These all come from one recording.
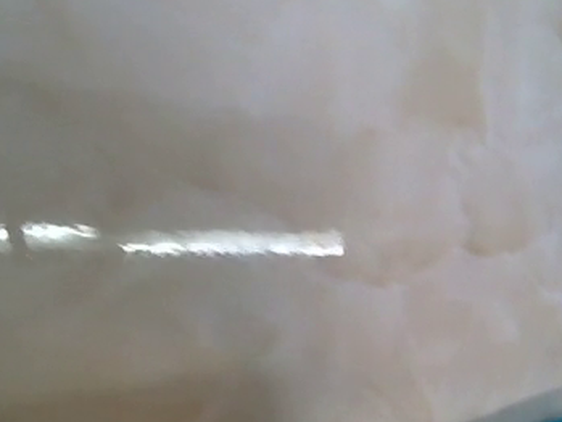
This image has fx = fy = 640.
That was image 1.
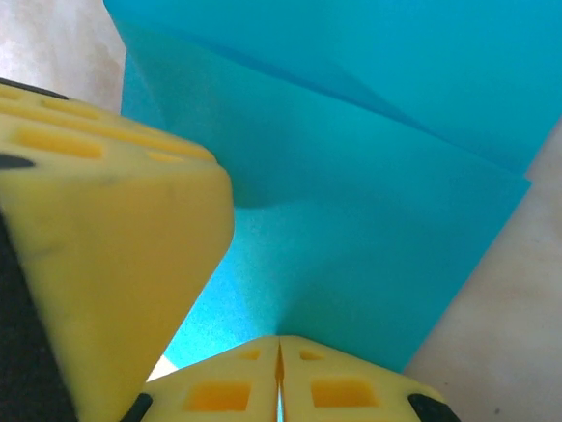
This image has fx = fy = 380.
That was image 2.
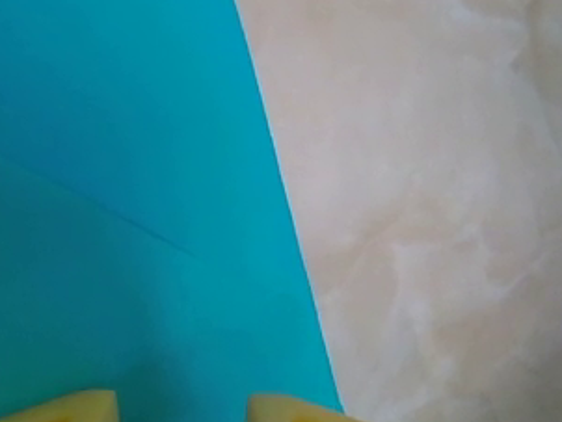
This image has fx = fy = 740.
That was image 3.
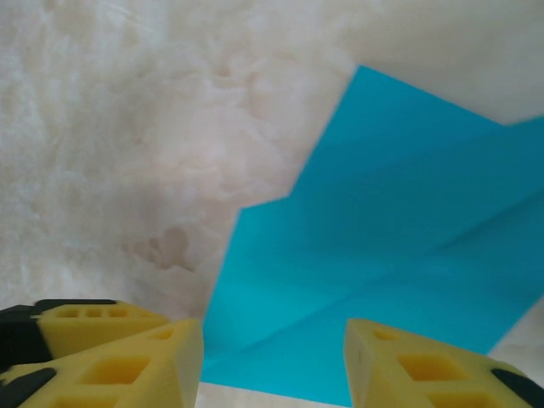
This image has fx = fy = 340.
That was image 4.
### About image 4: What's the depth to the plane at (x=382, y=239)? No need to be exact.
Approx. 129mm.

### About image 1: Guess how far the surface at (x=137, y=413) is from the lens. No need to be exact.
Approx. 85mm.

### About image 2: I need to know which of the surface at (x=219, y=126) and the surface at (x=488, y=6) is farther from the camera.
The surface at (x=219, y=126).

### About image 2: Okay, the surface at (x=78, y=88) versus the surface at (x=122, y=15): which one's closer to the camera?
The surface at (x=122, y=15).

